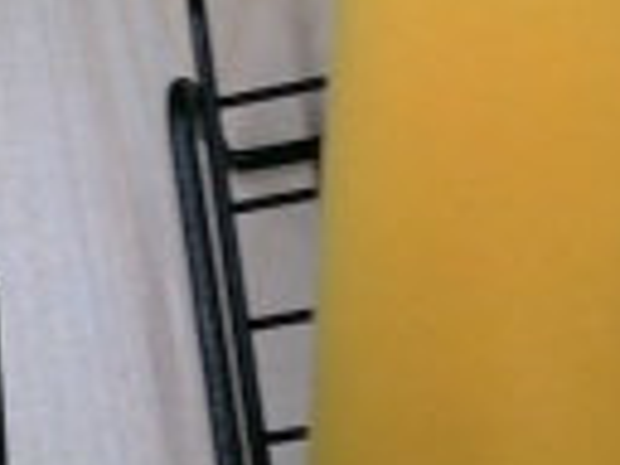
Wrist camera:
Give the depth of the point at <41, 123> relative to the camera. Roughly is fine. 8 inches.
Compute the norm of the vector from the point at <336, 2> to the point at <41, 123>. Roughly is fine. 3 inches.
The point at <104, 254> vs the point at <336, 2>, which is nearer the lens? The point at <336, 2>.
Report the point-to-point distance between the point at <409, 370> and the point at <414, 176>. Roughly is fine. 1 inch.
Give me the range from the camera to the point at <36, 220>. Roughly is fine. 8 inches.
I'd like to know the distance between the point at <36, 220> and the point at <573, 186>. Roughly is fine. 4 inches.
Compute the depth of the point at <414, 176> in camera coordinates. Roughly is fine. 5 inches.
